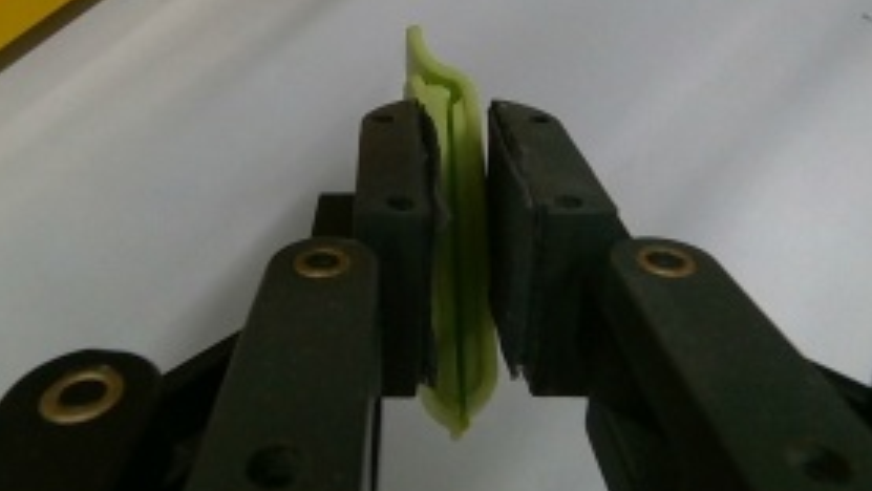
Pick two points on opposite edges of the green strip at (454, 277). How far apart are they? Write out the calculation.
Actual span ≈ 4.9 cm
Edges: (443, 66), (462, 430)
Apparent span = √((462 - 443)² + (430 - 66)²) = 364 px
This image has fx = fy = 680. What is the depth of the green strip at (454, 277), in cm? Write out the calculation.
Depth = focal length · actual span / apparent span = 680 · 4.9 / 364 = 9.2 cm
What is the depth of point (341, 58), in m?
0.169
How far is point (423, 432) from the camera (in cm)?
13.1
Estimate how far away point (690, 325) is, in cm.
6.4
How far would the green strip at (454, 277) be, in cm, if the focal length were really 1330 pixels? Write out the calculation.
Depth = focal length · actual span / apparent span = 1330 · 4.9 / 364 = 17.9 cm
